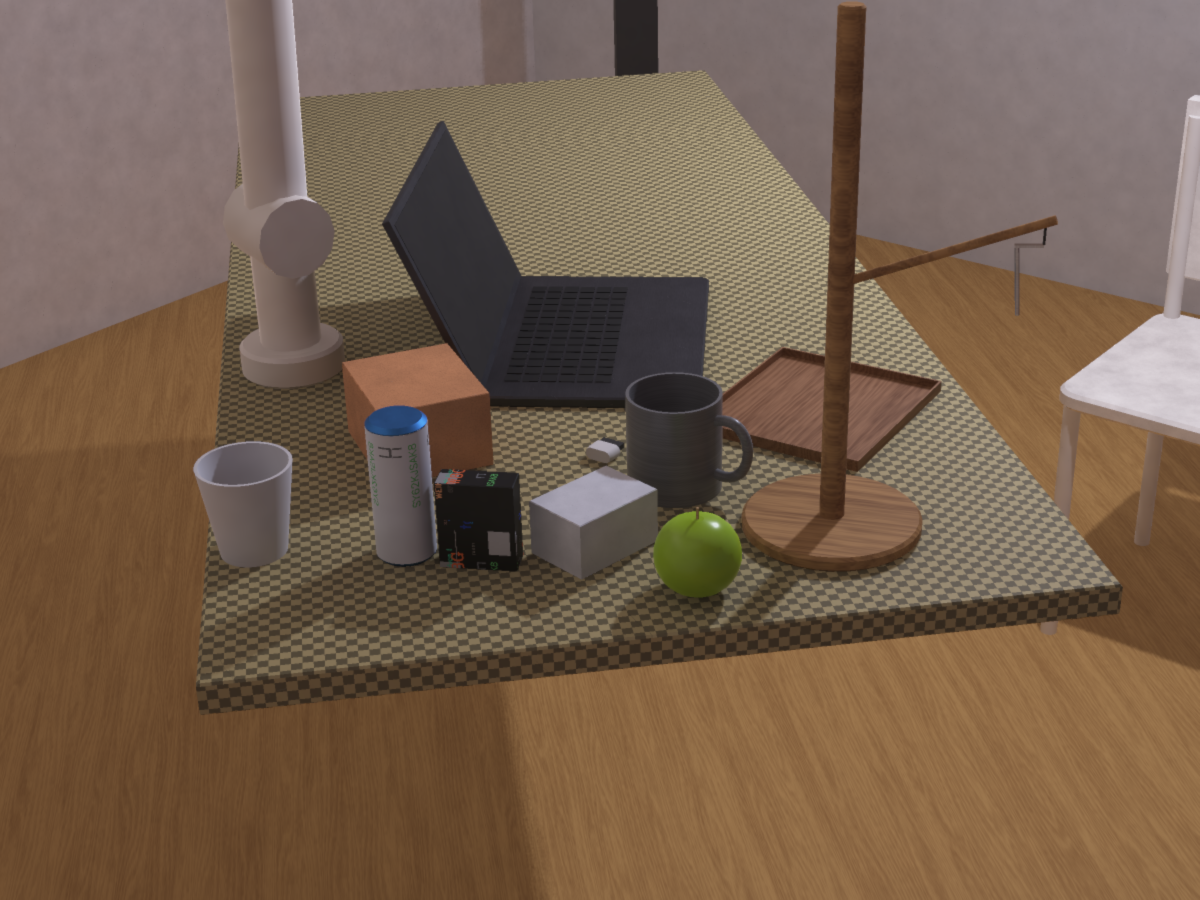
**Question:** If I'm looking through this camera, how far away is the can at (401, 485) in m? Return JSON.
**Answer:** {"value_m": 1.50}

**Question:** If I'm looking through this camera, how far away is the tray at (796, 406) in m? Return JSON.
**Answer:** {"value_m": 1.80}

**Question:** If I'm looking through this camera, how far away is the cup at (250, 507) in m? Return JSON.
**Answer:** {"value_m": 1.51}

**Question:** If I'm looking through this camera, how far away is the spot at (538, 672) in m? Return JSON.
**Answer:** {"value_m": 1.43}

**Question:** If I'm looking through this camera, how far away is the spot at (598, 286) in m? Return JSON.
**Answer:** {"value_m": 2.08}

